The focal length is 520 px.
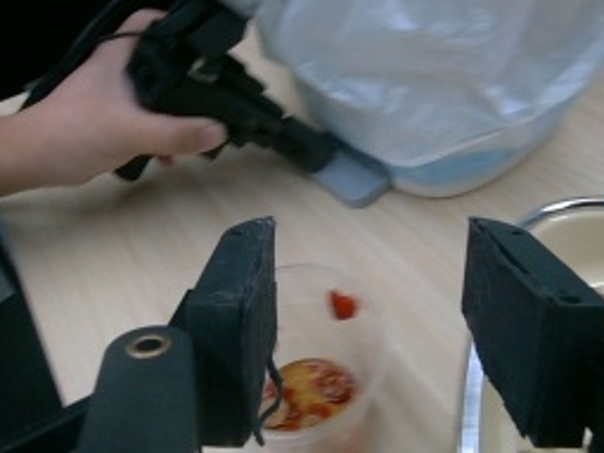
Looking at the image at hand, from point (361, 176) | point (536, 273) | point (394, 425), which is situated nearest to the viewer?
point (536, 273)

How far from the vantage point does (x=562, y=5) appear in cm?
23.8

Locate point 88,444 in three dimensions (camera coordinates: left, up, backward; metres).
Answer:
(0.022, -0.023, -0.054)

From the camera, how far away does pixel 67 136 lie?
29.8 centimetres

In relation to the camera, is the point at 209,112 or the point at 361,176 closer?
the point at 209,112

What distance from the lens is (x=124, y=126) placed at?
297 mm

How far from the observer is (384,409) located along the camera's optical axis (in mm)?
262

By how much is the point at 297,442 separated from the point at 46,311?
0.203 metres

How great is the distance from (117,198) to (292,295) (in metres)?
0.206

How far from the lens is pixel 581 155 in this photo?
365 mm

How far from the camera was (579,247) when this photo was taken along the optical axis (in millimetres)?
174

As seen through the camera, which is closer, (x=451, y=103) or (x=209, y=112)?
(x=451, y=103)

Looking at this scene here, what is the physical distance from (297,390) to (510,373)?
0.539 feet

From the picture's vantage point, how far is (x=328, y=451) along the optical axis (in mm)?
218

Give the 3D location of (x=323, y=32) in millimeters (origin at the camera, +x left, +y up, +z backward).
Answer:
(-11, 99, -261)

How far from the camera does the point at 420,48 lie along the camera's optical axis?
245 millimetres

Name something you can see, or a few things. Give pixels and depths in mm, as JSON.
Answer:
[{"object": "cup", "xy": [318, 394], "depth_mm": 230}]

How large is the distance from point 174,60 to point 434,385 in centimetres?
22.7
